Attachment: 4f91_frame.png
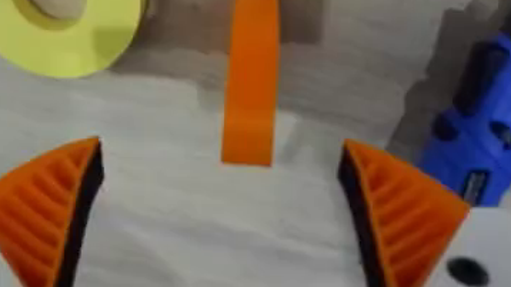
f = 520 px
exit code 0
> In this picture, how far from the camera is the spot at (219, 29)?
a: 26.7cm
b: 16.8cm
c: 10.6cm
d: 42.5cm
a
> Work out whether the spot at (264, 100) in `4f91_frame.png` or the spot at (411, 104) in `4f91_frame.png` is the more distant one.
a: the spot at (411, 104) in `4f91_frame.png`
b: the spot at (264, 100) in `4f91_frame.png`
a
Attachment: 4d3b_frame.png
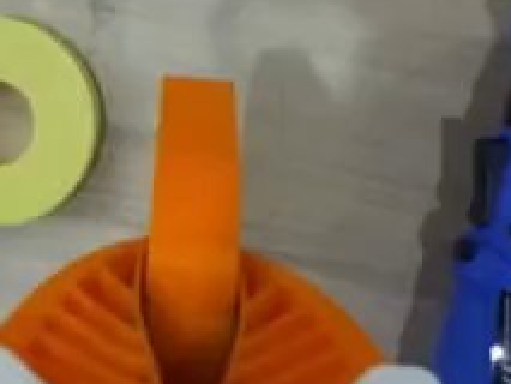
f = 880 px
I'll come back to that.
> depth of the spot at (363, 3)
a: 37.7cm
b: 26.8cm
a
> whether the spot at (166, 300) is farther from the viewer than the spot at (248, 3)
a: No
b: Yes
a
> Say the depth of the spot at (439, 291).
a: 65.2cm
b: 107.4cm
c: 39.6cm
c
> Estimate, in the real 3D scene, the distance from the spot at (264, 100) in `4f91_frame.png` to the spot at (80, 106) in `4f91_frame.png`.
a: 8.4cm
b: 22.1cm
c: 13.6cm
c
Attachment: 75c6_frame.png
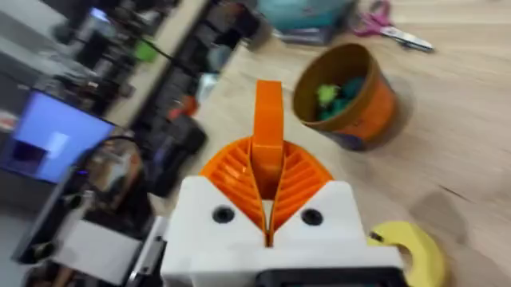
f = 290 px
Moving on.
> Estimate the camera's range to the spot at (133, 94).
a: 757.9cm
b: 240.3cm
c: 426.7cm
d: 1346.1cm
b
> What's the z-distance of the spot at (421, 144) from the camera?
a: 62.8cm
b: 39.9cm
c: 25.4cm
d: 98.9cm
b
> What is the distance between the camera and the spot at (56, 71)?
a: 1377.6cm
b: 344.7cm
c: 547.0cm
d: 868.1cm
b
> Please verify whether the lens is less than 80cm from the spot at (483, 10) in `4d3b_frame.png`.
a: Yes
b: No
a
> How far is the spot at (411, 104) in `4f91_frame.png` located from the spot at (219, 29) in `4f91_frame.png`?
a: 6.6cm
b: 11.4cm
b
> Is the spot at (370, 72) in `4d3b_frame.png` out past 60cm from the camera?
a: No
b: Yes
a
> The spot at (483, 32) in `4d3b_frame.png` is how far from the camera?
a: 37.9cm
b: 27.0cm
a
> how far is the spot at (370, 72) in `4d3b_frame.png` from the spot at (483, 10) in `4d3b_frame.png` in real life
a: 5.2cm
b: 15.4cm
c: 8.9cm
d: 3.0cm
a
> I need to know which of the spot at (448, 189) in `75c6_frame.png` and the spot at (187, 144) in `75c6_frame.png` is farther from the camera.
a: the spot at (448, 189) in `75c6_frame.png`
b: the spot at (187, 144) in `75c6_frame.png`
b
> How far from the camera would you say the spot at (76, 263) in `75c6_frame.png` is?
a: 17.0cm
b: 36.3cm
b
